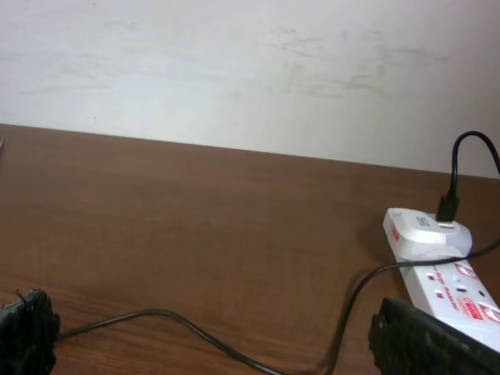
Q1. does the gripper need to shift left to line up with the white adapter located at (x=448, y=292)
True or false?
A1. False

Q2. how far is the white adapter located at (x=448, y=292) in front of gripper along the direction its pointing
Round it.
A2. About 6 inches, forward only.

